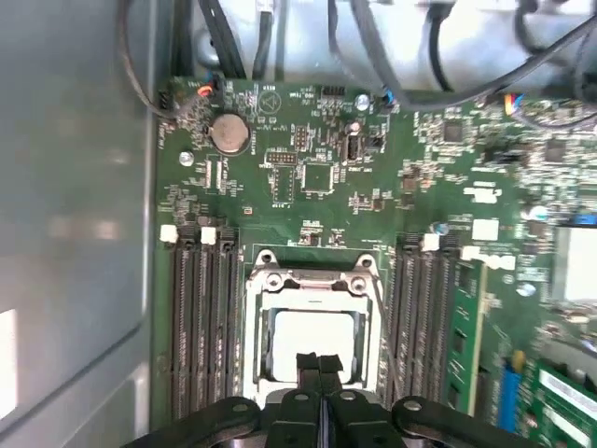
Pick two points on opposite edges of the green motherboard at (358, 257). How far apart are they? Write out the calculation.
True span ~ 22.8 cm
Edge pixels: (155, 253), (553, 262)
Span in the image = sqrt((553 - 155)**2 + (262 - 253)**2) = 398 px
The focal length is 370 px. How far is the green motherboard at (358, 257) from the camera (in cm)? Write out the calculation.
Distance from the camera = focal length * true span / span in the image = 370 * 22.8 / 398 = 21.2 cm
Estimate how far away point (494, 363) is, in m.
0.214
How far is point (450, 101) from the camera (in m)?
0.196
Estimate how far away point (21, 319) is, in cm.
11.0
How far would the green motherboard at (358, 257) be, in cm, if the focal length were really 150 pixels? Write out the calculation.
Distance from the camera = focal length * true span / span in the image = 150 * 22.8 / 398 = 8.6 cm
